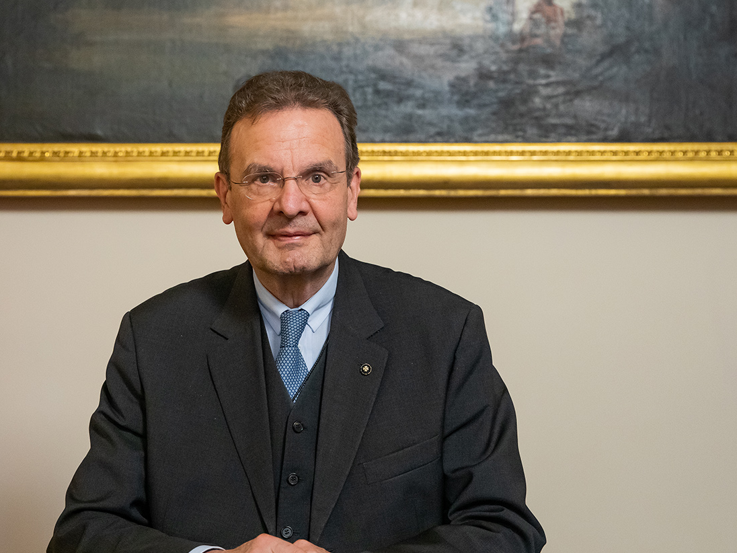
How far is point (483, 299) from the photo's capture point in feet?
11.4

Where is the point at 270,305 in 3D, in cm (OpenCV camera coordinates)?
(-23, 7, 235)

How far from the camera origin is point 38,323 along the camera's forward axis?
341 centimetres

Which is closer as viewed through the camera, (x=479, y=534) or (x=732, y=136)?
(x=479, y=534)

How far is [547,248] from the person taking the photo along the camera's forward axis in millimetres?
3492

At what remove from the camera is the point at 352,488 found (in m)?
2.14

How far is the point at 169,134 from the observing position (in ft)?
11.0

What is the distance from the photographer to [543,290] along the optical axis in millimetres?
3496

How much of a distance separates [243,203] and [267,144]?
14cm

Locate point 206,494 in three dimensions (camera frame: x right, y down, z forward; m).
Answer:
(-0.35, 0.47, 2.15)

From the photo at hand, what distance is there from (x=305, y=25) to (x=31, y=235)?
1.17m

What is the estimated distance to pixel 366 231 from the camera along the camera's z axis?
3439 millimetres

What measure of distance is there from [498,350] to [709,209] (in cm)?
85

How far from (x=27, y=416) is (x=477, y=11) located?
205 centimetres

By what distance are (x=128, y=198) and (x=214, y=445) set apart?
1.48m

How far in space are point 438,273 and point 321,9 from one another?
966mm

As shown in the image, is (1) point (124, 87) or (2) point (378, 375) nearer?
(2) point (378, 375)

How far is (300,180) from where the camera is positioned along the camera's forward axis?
7.37 feet

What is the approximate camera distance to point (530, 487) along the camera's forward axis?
349 centimetres

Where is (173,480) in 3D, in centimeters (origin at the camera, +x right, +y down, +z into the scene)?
(-42, 44, 215)
